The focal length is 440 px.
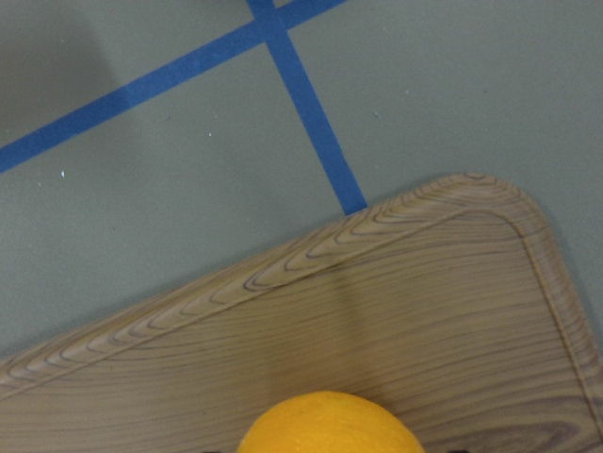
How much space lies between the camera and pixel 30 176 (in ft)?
0.62

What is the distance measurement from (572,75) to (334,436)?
0.534 feet

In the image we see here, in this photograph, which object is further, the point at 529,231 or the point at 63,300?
the point at 63,300

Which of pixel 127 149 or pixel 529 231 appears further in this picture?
pixel 127 149

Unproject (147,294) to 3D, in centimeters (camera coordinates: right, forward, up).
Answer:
(-6.6, 18.7, -2.8)

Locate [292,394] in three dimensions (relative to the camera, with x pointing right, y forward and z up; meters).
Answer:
(-0.004, 0.170, -0.064)

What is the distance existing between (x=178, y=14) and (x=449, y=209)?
5.38 inches

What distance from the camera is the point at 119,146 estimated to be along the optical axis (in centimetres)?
18.6

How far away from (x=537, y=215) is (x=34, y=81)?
214mm

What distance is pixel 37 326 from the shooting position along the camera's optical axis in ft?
0.63

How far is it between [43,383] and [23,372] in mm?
10

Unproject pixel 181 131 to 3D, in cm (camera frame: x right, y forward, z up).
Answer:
(-5.1, 18.4, 4.1)

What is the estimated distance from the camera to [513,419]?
0.17 metres

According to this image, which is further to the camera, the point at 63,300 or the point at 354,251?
the point at 63,300

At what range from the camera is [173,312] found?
17.3 cm

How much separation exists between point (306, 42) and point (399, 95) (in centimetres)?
4.4

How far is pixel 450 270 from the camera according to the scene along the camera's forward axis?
0.542 feet

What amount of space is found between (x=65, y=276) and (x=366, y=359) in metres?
0.13

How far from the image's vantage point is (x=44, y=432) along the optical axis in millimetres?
177

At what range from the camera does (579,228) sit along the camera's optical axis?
0.17 metres

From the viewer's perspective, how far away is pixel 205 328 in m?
0.17
